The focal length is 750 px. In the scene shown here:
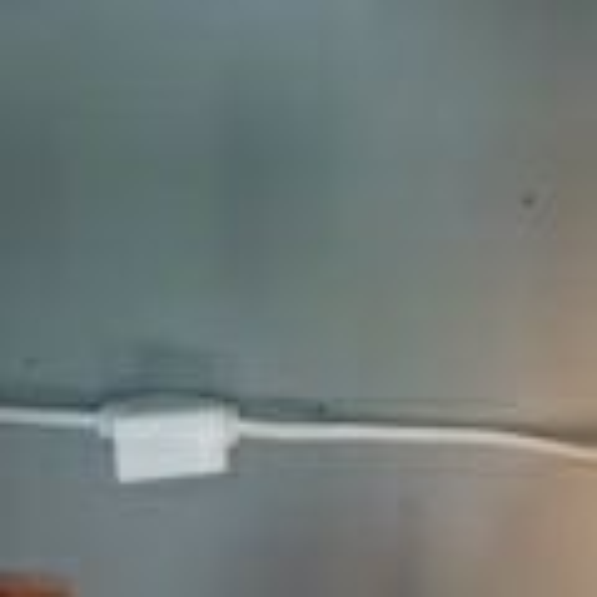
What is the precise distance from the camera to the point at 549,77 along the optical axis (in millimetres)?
276

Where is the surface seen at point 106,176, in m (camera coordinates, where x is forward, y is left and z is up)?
(0.288, 0.082, 0.055)

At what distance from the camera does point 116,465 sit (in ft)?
1.016

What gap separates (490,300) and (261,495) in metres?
0.135

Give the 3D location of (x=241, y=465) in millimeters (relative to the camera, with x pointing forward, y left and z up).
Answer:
(338, 37, -64)

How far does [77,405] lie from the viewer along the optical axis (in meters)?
0.325

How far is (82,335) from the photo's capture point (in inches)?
12.31

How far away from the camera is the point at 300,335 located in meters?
0.315

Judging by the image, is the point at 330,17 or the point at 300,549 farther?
the point at 300,549

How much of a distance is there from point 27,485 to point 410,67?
9.50 inches

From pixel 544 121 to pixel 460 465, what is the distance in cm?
15.2

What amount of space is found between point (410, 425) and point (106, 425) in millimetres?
129

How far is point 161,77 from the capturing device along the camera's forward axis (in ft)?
0.900

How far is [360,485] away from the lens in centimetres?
34.3

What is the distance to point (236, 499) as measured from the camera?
0.345m

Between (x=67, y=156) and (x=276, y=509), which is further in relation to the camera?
(x=276, y=509)

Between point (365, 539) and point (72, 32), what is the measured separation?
24.6 cm

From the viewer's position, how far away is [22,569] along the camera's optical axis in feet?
1.172

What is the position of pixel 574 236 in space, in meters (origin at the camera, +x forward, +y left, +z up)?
(0.300, -0.099, 0.034)

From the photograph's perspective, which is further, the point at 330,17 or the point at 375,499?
the point at 375,499

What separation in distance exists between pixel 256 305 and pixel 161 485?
0.321ft
